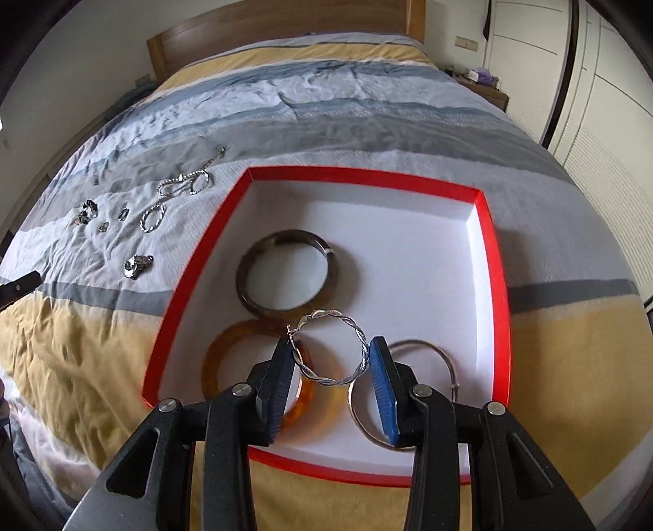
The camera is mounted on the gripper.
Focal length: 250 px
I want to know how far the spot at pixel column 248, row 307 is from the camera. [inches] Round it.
approximately 7 in
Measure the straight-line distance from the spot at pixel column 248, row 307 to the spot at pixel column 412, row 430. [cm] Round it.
approximately 14 cm
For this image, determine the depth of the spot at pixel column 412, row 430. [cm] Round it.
approximately 6 cm
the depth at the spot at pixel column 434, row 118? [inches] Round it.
approximately 14 in
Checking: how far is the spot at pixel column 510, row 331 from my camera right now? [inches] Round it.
approximately 4 in
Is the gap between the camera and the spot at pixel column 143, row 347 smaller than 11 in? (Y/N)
Y
